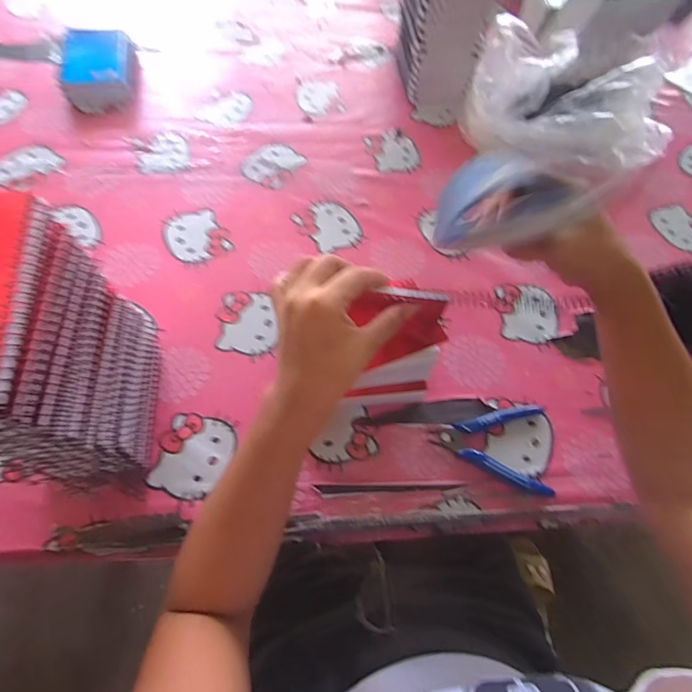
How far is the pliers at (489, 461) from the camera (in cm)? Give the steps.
Opposite edges: (441, 432), (554, 495)
True span across the line of sight ≈ 12.9 cm
Span in pixels = √((554 - 441)² + (495 - 432)²) = 129 px
Focal length ≈ 420 px
Distance = focal length · true span / span in pixels = 420 · 12.9 / 129 = 42.0 cm
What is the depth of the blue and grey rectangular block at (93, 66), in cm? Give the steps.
Opposite edges: (97, 29), (97, 114)
True span across the line of sight ≈ 12.3 cm
Span in pixels = 114 - 29 = 85 px
Distance = focal length · true span / span in pixels = 420 · 12.3 / 85 = 60.8 cm
